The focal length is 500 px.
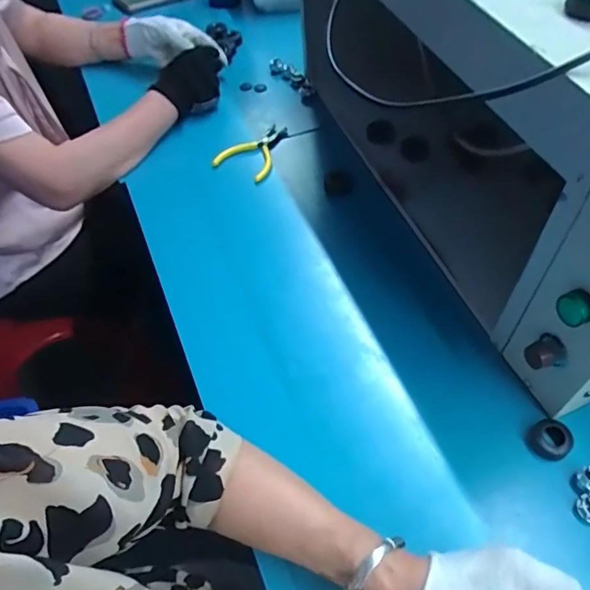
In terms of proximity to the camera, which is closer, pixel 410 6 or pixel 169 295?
pixel 410 6

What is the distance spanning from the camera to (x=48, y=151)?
0.653 metres

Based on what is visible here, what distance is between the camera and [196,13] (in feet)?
3.399

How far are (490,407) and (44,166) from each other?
62.5 centimetres

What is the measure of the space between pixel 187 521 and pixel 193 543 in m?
0.204

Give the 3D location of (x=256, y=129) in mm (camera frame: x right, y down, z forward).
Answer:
(-53, -242, 771)

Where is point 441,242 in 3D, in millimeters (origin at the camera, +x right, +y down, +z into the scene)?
(204, -70, 675)

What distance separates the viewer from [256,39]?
3.037 feet

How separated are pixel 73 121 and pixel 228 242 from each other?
1.584ft

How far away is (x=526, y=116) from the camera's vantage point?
358 millimetres

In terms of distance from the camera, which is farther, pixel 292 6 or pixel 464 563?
pixel 292 6

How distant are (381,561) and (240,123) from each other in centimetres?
65.3

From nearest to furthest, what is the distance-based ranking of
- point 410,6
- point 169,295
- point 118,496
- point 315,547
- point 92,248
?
point 118,496, point 315,547, point 410,6, point 169,295, point 92,248

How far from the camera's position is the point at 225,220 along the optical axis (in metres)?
0.688

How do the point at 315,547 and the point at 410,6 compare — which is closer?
the point at 315,547

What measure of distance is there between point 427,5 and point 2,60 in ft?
1.855

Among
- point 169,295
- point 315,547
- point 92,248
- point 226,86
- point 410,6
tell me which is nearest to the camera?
point 315,547

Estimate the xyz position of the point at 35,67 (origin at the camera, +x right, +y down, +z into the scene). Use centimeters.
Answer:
(-40.4, -35.4, 87.3)

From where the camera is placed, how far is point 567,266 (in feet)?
1.244

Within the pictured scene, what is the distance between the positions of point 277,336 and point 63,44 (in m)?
0.608

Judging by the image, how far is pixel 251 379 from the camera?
21.69 inches

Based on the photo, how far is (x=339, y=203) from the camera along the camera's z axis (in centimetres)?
67.7

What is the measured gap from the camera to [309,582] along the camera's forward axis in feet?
1.260
